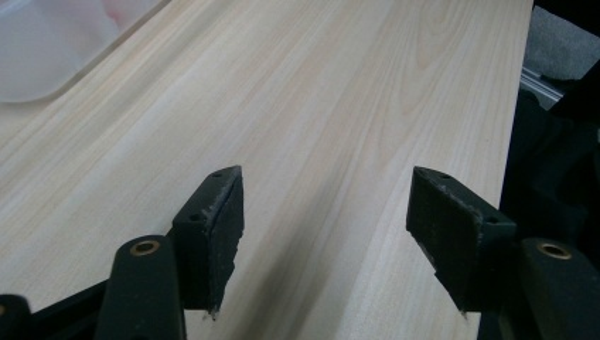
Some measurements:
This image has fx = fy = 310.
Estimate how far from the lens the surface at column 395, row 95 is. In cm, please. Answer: Looks like 18.9 cm.
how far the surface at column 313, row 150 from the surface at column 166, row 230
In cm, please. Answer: About 8.0 cm apart.
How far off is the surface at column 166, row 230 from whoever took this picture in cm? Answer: It's about 13.3 cm away.
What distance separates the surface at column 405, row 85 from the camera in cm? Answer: The surface at column 405, row 85 sits about 19.3 cm away.
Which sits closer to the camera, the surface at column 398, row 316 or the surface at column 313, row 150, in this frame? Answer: The surface at column 398, row 316 is closer to the camera.
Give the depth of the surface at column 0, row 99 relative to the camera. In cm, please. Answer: Roughly 13.1 cm.
